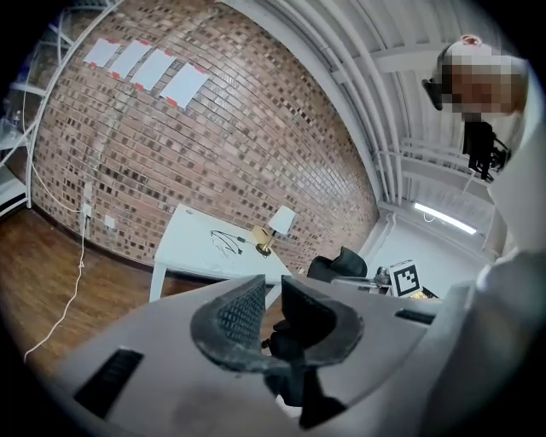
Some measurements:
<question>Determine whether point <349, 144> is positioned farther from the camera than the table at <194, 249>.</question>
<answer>Yep.</answer>
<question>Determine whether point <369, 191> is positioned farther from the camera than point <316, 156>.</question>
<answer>Yep.</answer>
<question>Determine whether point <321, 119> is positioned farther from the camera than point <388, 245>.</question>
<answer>Nope.</answer>
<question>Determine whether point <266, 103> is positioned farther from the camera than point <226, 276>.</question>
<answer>Yep.</answer>
